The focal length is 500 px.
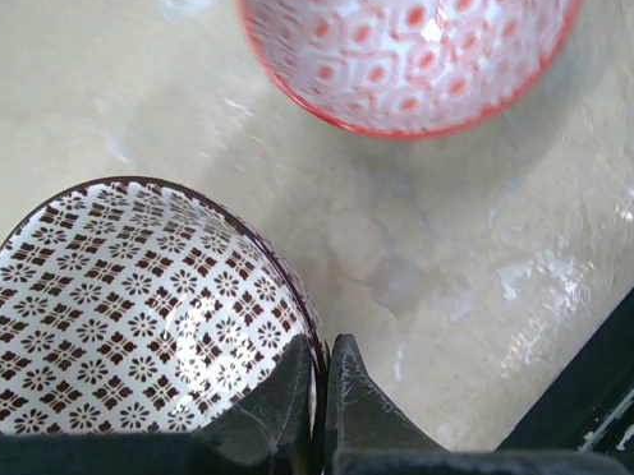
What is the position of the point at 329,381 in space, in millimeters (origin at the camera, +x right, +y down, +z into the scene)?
(3, 31, 105)

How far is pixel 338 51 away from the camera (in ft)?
0.704

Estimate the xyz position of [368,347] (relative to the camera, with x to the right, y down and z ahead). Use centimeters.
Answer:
(2.5, 5.2, 23.1)

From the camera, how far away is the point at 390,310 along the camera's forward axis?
9.01 inches

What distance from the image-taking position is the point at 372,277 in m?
0.230

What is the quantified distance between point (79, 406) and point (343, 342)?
0.355ft

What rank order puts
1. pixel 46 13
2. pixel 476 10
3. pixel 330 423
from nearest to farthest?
pixel 330 423, pixel 476 10, pixel 46 13

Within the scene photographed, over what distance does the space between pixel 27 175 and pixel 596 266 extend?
27.6 centimetres

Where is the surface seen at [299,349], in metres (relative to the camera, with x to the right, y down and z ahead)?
(-0.004, 0.029, 0.128)

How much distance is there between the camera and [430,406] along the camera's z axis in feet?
0.744

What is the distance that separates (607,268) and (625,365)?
0.046 meters

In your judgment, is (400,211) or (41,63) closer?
(400,211)

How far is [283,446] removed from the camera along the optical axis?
70 mm

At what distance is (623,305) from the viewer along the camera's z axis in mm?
212

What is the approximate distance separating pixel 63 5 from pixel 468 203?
0.706 feet

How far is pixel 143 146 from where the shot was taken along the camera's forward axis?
24.8cm

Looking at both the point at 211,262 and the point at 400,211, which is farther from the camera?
the point at 400,211

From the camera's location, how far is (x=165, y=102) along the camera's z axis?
24.5cm

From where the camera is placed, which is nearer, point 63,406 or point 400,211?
point 63,406

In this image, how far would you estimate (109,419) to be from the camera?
182 millimetres

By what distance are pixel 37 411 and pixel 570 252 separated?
0.723 feet

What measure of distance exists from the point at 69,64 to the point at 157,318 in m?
0.143

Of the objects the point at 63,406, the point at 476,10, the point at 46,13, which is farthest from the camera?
the point at 46,13
